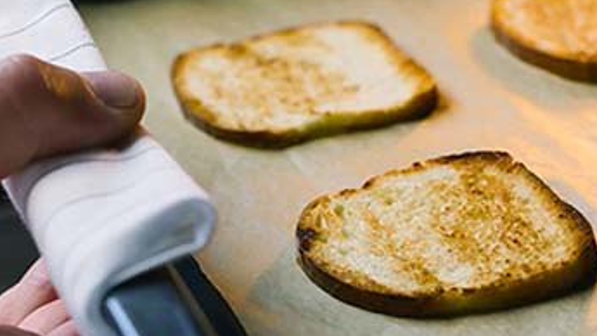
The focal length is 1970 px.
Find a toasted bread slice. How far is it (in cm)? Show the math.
Position in the image: (445, 239)
Edge pixels: (300, 243), (590, 236)
Apparent span = sqrt((590 - 300)^2 + (243 - 236)^2) = 290 px
Real span: about 10.5 cm
Depth = focal length * real span / apparent span = 1970 * 10.5 / 290 = 71.3 cm
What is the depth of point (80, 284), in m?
0.610
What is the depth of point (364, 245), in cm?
71.2
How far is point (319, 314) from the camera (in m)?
0.686
